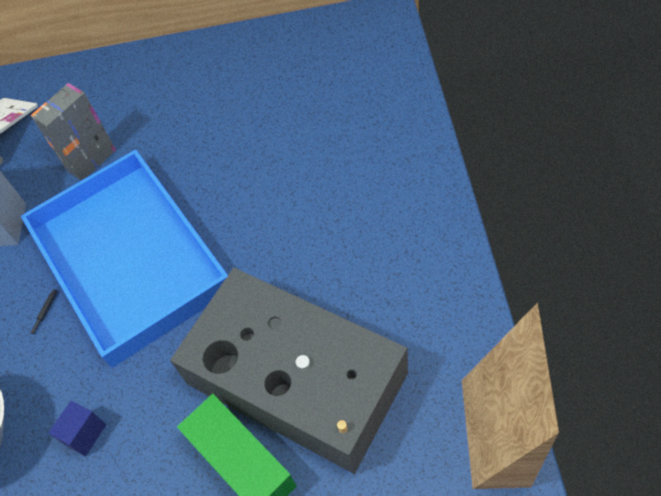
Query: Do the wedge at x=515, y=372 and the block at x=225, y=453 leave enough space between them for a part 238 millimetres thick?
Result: Nope
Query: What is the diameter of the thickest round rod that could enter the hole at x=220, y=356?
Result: 35 millimetres
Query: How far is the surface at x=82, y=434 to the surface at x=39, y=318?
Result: 167 millimetres
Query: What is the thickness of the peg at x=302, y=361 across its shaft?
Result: 13 millimetres
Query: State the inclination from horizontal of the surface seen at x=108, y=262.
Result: 0°
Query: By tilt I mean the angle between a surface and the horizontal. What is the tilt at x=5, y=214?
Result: 90°
